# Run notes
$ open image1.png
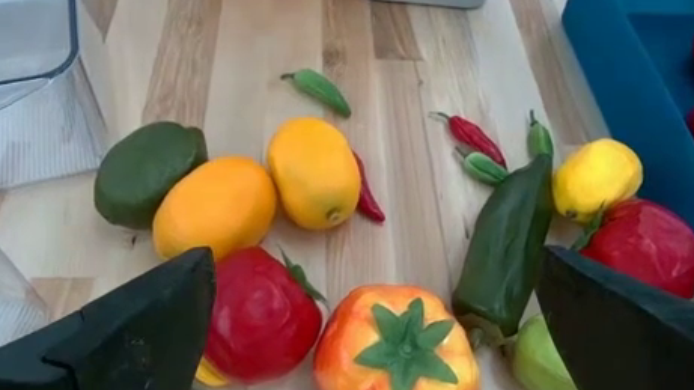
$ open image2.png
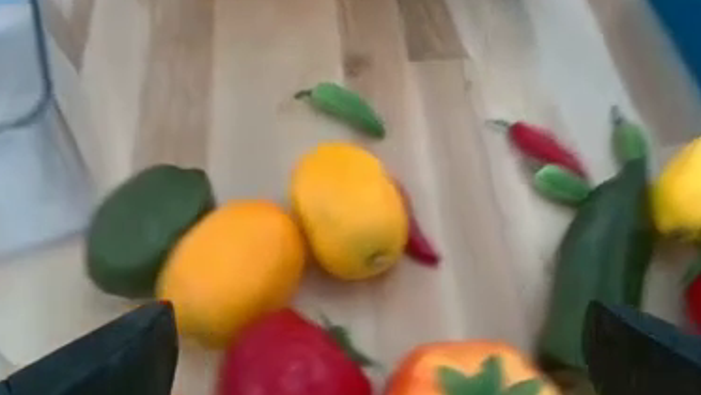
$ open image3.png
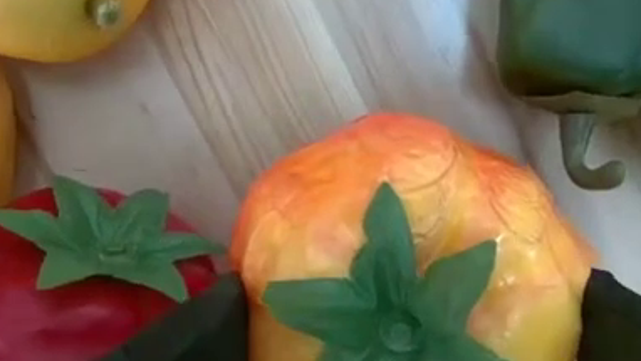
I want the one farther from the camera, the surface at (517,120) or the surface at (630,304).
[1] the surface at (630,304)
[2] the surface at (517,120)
[2] the surface at (517,120)
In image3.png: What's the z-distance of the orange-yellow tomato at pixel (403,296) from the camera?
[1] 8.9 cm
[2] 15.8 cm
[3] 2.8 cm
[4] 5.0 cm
[1] 8.9 cm
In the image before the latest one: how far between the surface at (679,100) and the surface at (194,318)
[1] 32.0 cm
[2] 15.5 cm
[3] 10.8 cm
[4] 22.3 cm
[1] 32.0 cm
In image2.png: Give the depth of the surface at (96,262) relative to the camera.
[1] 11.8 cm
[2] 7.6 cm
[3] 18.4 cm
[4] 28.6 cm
[4] 28.6 cm
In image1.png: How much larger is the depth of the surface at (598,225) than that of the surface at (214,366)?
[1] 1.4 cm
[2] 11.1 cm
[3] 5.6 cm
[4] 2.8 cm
[3] 5.6 cm
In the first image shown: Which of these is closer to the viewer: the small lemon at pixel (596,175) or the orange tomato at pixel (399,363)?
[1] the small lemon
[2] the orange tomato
[2] the orange tomato
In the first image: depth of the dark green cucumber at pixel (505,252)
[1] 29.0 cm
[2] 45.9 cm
[1] 29.0 cm
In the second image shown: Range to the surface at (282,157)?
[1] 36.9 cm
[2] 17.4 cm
[1] 36.9 cm
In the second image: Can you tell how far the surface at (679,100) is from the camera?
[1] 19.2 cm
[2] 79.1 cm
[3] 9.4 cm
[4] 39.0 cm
[4] 39.0 cm
